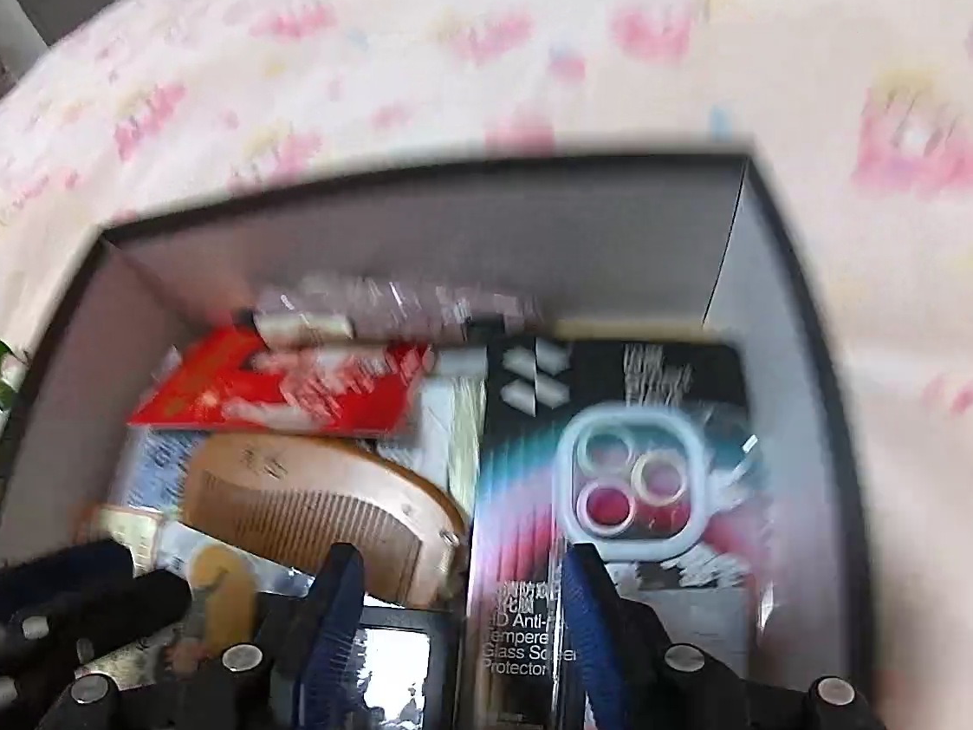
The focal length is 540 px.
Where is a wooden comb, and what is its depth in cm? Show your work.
Position in the image: (283, 498)
Edge pixels: (303, 570), (348, 442)
Apparent size = sqrt((348 - 303)^2 + (570 - 442)^2) = 136 px
Actual size: about 5.0 cm
Distance = focal length * actual size / apparent size = 540 * 5.0 / 136 = 19.9 cm
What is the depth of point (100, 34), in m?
0.648
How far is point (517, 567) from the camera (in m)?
0.167
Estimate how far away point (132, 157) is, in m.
0.380
